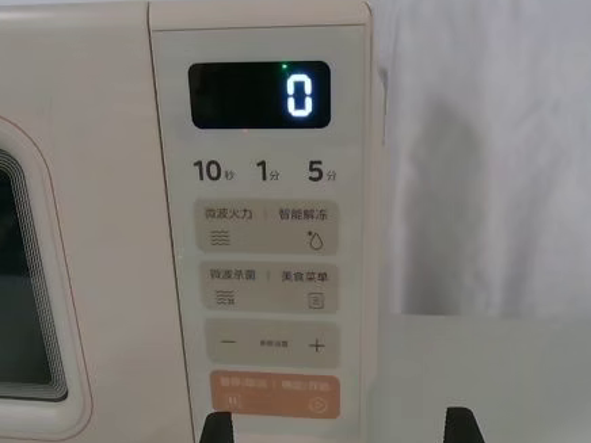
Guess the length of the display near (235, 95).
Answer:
5.2 centimetres.
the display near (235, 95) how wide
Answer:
2.3 centimetres.
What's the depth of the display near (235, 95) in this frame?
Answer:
19.8 centimetres.
